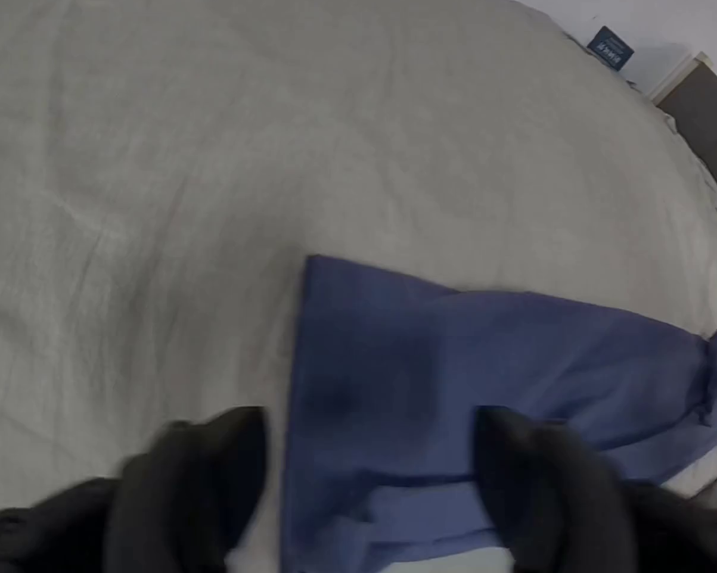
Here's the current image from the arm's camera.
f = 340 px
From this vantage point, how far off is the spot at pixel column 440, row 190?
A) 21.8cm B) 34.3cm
A
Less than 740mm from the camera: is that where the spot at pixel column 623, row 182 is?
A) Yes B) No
A
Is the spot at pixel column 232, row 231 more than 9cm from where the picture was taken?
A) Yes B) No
A
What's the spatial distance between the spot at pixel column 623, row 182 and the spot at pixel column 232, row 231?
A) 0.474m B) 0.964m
A
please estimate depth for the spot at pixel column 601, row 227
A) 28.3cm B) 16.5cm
A
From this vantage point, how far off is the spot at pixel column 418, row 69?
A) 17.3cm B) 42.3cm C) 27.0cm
C
